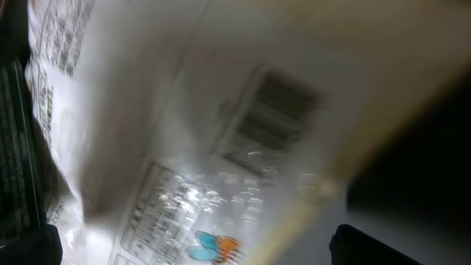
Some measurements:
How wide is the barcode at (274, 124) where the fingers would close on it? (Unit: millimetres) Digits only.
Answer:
15
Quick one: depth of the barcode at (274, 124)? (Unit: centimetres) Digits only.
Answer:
7.1
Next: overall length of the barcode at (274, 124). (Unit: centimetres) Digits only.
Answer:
2.5
